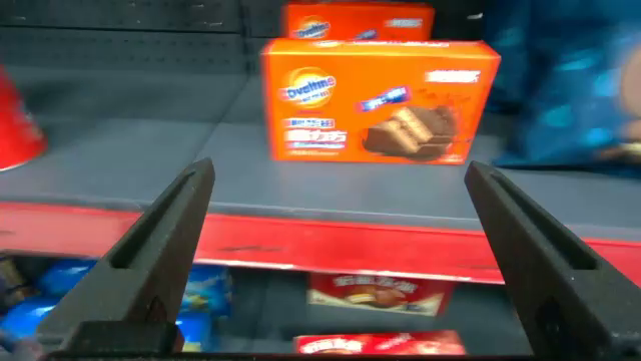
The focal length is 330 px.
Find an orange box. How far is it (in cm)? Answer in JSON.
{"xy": [377, 101], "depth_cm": 27.7}
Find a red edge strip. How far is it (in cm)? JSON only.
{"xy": [278, 244], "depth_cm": 26.1}
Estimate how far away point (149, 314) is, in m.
0.07
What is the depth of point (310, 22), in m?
0.43
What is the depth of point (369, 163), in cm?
31.4
